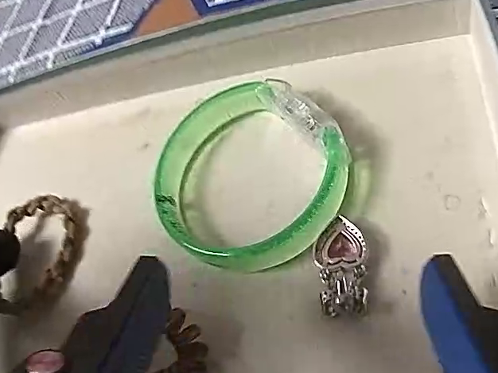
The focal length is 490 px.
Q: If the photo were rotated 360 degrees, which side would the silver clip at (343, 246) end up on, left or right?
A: Right
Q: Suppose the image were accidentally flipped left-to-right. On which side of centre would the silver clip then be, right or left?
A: Left
